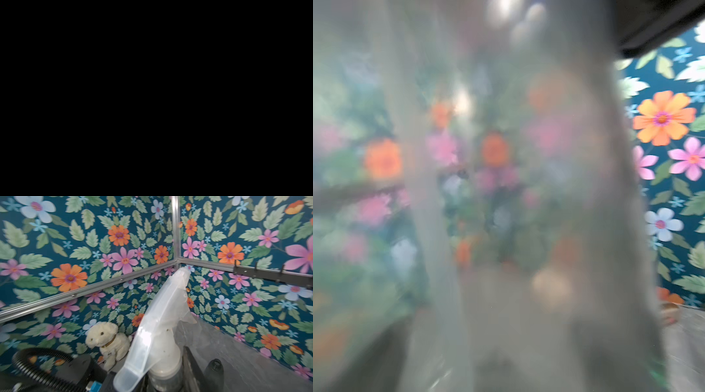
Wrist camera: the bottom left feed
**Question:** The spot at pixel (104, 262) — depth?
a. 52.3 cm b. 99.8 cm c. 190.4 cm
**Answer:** a

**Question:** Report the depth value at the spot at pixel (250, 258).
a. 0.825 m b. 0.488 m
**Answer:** b

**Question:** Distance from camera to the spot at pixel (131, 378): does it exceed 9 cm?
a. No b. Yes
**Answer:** a

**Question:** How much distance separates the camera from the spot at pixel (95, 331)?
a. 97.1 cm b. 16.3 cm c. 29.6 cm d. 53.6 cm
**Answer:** d

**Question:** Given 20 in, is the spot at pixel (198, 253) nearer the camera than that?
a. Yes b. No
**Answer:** b

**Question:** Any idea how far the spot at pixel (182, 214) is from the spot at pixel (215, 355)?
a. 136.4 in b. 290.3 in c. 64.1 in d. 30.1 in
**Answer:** d

